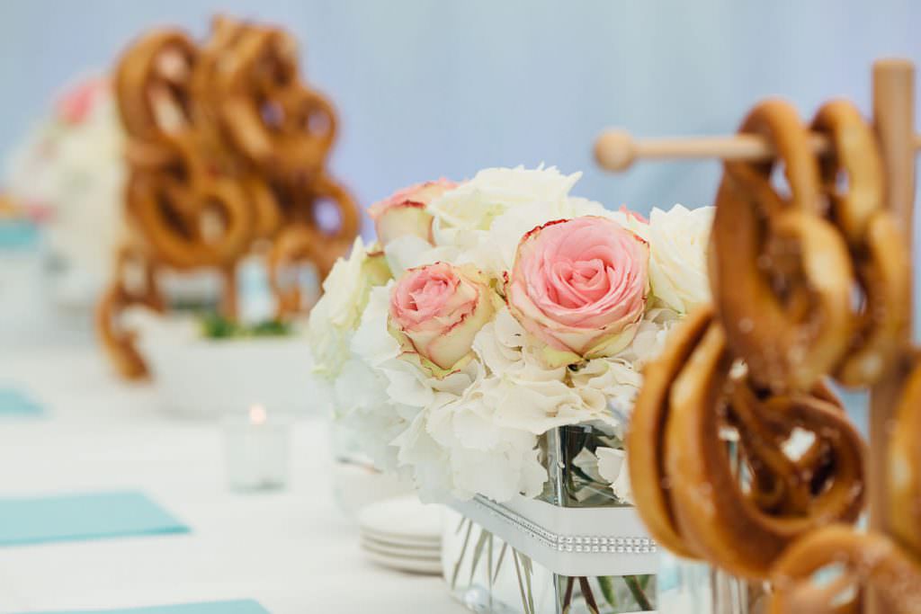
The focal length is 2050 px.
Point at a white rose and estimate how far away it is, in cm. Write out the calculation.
Location: (496, 198)
Edges: (435, 218), (581, 174)
Size in the image = sqrt((581 - 435)**2 + (218 - 174)**2) = 152 px
True size ~ 9.6 cm
Distance from the camera = focal length * true size / size in the image = 2050 * 9.6 / 152 = 129.5 cm
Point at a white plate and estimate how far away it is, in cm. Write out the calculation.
Location: (401, 520)
Edges: (358, 517), (440, 522)
Size in the image = sqrt((440 - 358)**2 + (522 - 517)**2) = 82 px
True size ~ 5.8 cm
Distance from the camera = focal length * true size / size in the image = 2050 * 5.8 / 82 = 145.0 cm
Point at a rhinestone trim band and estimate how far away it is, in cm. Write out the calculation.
Location: (569, 540)
Edges: (473, 498), (654, 553)
Size in the image = sqrt((654 - 473)**2 + (553 - 498)**2) = 189 px
True size ~ 11.2 cm
Distance from the camera = focal length * true size / size in the image = 2050 * 11.2 / 189 = 121.5 cm
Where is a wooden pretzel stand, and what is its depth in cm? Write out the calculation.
Location: (221, 168)
Edges: (141, 376), (248, 22)
Size in the image = sqrt((248 - 141)**2 + (376 - 22)**2) = 370 px
True size ~ 42.2 cm
Distance from the camera = focal length * true size / size in the image = 2050 * 42.2 / 370 = 233.8 cm
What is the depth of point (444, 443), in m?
1.230
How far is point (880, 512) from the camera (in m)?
1.012
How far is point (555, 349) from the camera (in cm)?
121.0
